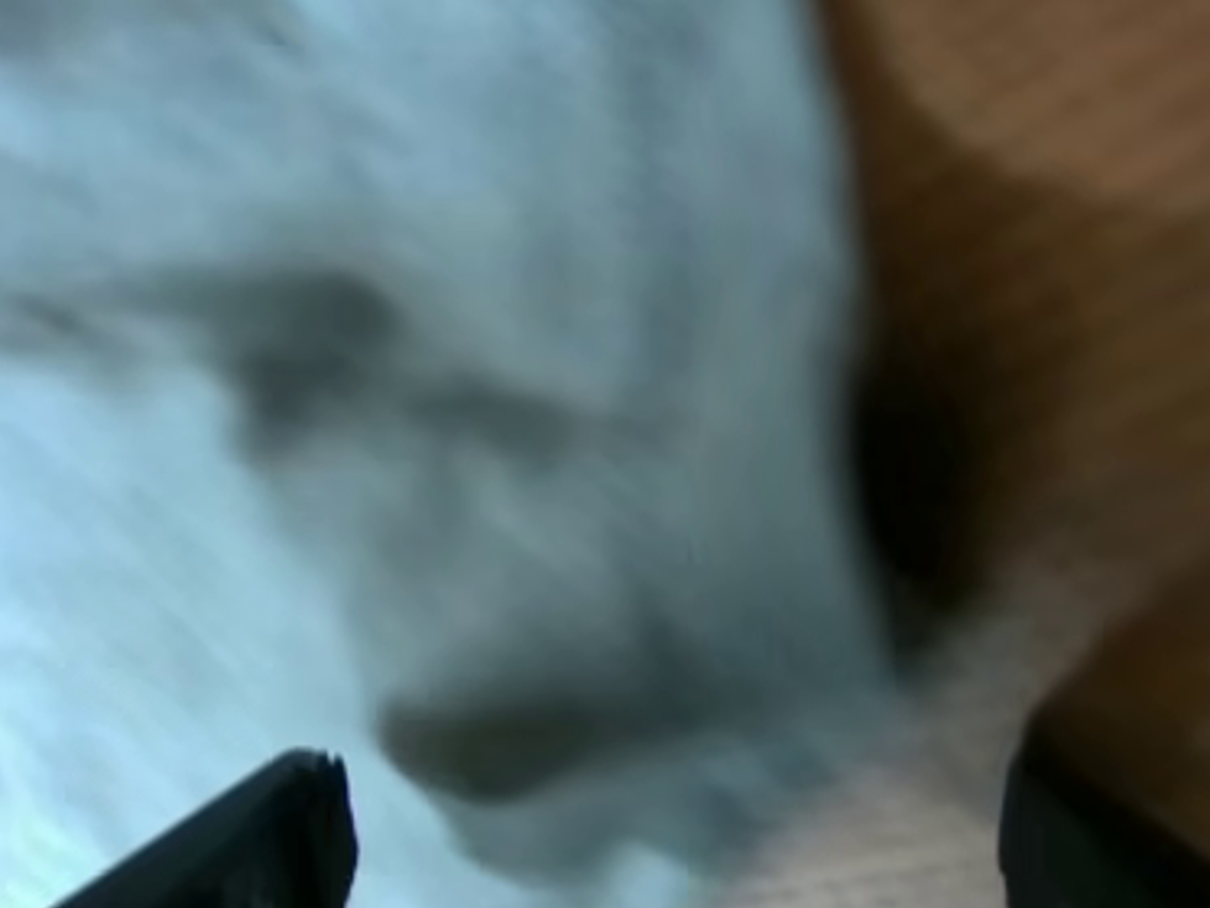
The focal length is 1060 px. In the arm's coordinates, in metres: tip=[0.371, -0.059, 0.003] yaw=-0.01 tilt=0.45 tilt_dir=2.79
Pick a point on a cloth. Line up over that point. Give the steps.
Cloth: at (251, 264)
Where the gripper would land: (735, 723)
Error right in the picture ≈ -0.061 m
Error up in the picture ≈ 0.043 m
Picture right, in the arm's axes = (cos(yaw), sin(yaw)) = (cos(-0.01), sin(-0.01)) = (1.000, -0.010)
Picture up, in the arm's axes = (-sin(yaw), cos(yaw)) = (0.010, 1.000)
Move = error right × picture right + error up × picture up = -0.061 × (1.000, -0.010) + 0.043 × (0.010, 1.000) = (-0.061, 0.044) m
New position = tip + move = (0.371, -0.059) + (-0.061, 0.044) = (0.310, -0.015) m
Length of the move = √((-0.061)² + 0.044²) = 0.075 m
Lined up before moving (within 0.02 m)? 0.075 ≥ 0.02, so no
